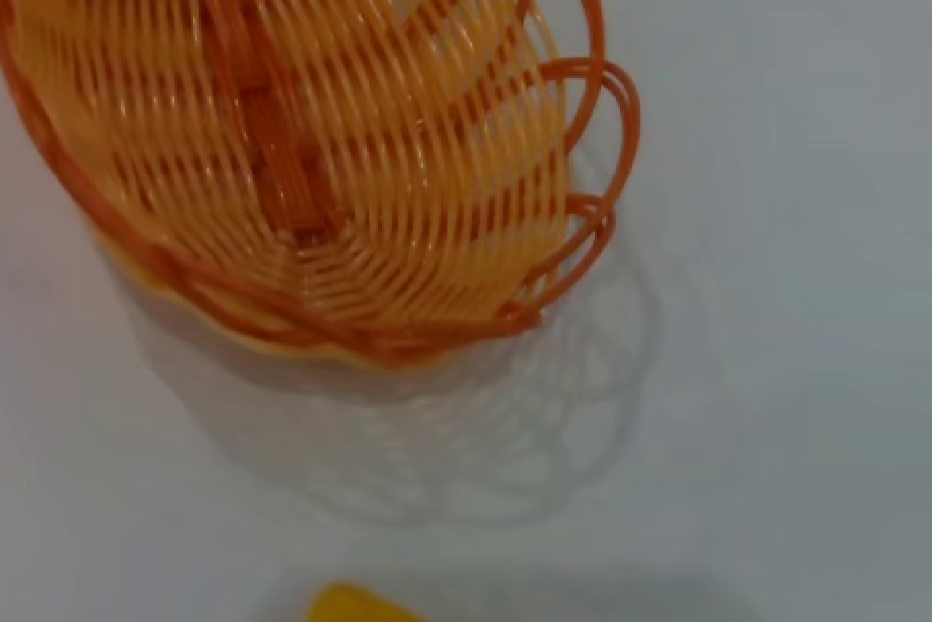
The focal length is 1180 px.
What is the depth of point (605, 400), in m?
0.255
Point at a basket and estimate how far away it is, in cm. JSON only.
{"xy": [314, 151], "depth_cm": 27.0}
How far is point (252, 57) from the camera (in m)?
0.279
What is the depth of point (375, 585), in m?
0.231
